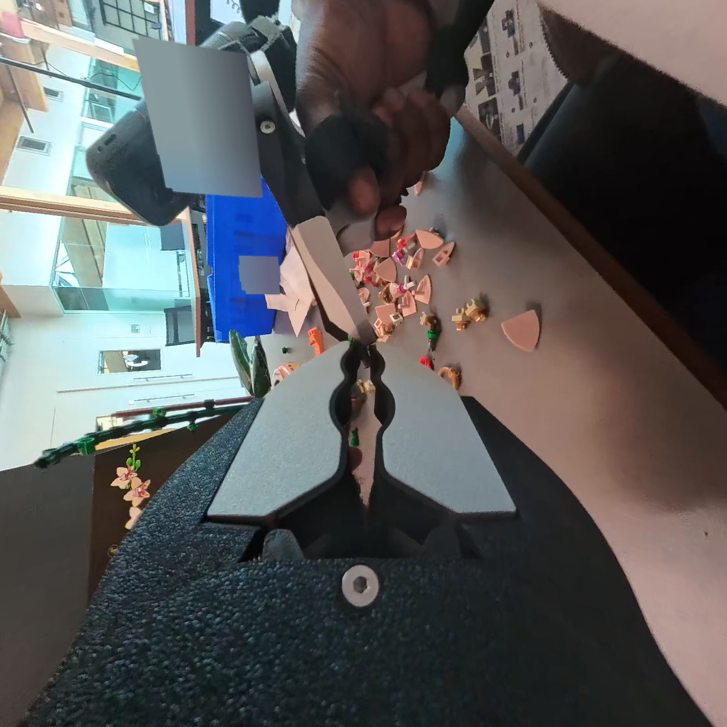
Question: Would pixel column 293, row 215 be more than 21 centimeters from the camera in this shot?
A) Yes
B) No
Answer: B) No

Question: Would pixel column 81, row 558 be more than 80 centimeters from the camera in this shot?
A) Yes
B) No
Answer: B) No

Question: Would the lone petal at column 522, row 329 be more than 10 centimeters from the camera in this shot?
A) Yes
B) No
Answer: A) Yes

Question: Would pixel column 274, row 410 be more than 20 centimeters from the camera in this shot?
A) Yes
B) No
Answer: B) No

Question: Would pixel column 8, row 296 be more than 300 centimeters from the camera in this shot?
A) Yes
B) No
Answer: A) Yes

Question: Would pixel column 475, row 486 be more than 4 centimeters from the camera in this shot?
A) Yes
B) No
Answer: A) Yes

